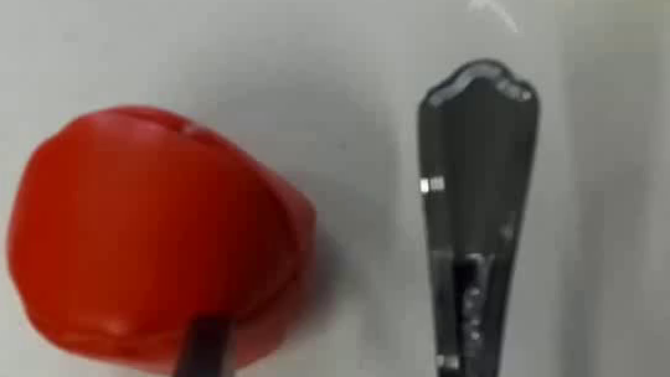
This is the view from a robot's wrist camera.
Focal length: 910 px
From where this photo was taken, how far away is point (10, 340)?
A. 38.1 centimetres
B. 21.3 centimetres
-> B
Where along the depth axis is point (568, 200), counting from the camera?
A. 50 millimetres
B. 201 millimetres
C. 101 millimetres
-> B
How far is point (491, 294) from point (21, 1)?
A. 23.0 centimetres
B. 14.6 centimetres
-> B
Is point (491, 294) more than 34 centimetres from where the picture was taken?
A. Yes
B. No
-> B
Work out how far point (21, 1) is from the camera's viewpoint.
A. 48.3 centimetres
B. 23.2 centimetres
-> B
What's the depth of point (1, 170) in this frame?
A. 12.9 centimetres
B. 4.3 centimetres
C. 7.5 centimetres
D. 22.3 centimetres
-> D
